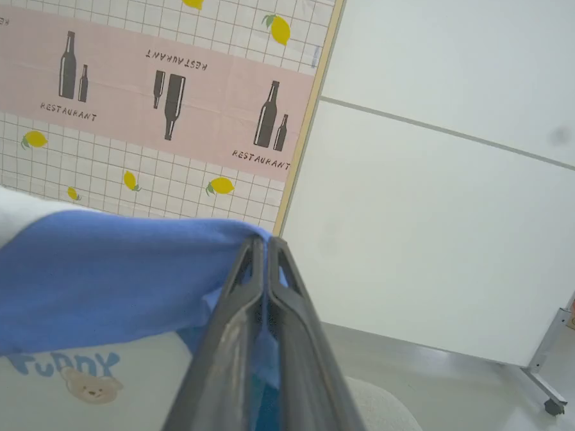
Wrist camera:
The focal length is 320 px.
Input: I need the actual distance from the surface at column 386, row 13 to the surface at column 10, row 88, not the on-screen one. Roughly is fine.
Output: It comes to 116 centimetres.
Input: Along the viewing direction, how far away is the white wheeled panel near column 451, row 211? Roughly is fine.
Output: About 117 centimetres.
Input: Please compare the surface at column 458, row 67 and the surface at column 10, row 88 and say which is nearer to the camera.
Output: Going with the surface at column 10, row 88.
Input: Which is nearer to the camera, would you say: the surface at column 251, row 202 or the surface at column 366, row 202?
Output: Closer: the surface at column 251, row 202
Input: Now find how far the white wheeled panel near column 451, row 211 is from the surface at column 540, row 125. Roughly is fine.
Output: That's roughly 39 centimetres.
Input: Estimate the distance that separates the surface at column 366, row 202 and the surface at column 525, row 305. Roughly is fine.
Output: approx 75 centimetres
Input: What's the range from the camera to the surface at column 540, row 125? Roughly is fine.
Output: Estimated at 112 centimetres.
Input: Of the surface at column 386, row 13 and the surface at column 525, row 305, which one is farther from the camera?
Output: The farther one is the surface at column 525, row 305.
